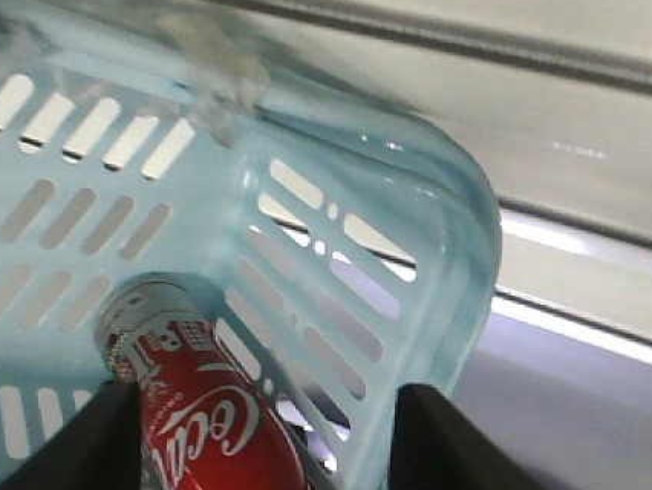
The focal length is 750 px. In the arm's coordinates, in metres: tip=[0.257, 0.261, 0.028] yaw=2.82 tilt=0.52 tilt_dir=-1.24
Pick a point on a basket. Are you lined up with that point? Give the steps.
Basket: pixel (0, 155)
Spot straight below the gripper: (396, 355)
Error right in the picture ≈ -0.150 m
Error up in the picture ≈ 0.070 m
Picture right, in the arm's axes = (cos(yaw), sin(yaw)) = (cos(2.82), sin(2.82)) = (-0.949, 0.316)
Picture up, in the arm's axes = (-sin(yaw), cos(yaw)) = (-0.316, -0.949)
Move = error right * picture right + error up * picture up = -0.150 * (-0.949, 0.316) + 0.070 * (-0.316, -0.949) = (0.120, -0.114) m
Goal = tip + move = (0.257, 0.261) + (0.120, -0.114) = (0.377, 0.147) m
Distance to move = sqrt(0.120^2 + (-0.114)^2) = 0.166 m
Lined up (within 0.02 m)? 0.166 >= 0.02, so no
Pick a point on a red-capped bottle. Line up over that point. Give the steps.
Red-capped bottle: pixel (221, 450)
Spot straight below the gripper: (396, 355)
Error right in the picture ≈ -0.060 m
Error up in the picture ≈ -0.036 m
Picture right, in the arm's axes = (cos(yaw), sin(yaw)) = (cos(2.82), sin(2.82)) = (-0.949, 0.316)
Picture up, in the arm's axes = (-sin(yaw), cos(yaw)) = (-0.316, -0.949)
Move = error right * picture right + error up * picture up = -0.060 * (-0.949, 0.316) + (-0.036) * (-0.316, -0.949) = (0.068, 0.015) m
Goal = tip + move = (0.257, 0.261) + (0.068, 0.015) = (0.325, 0.276) m
Distance to move = sqrt(0.068^2 + 0.015^2) = 0.070 m
Lined up before moving (within 0.02 m)? 0.070 >= 0.02, so no
